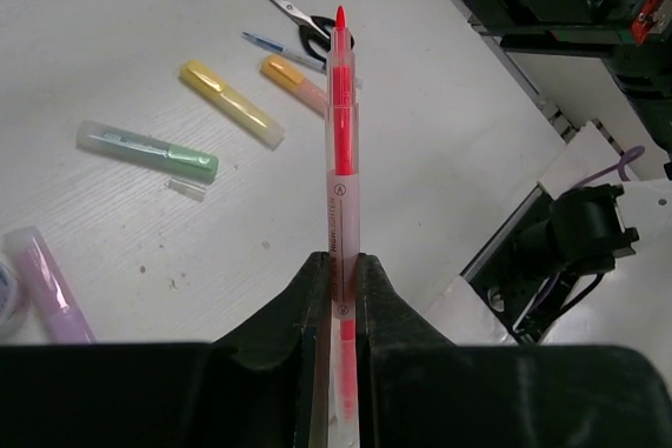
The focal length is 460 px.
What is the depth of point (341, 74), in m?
0.12
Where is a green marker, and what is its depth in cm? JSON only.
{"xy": [97, 138], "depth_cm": 39.3}
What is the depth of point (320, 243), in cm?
46.3
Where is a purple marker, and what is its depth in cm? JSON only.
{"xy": [26, 247], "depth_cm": 34.4}
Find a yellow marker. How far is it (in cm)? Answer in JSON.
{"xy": [195, 75], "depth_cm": 45.0}
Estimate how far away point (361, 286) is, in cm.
11.1
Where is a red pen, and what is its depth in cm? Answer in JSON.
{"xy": [343, 188], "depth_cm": 13.2}
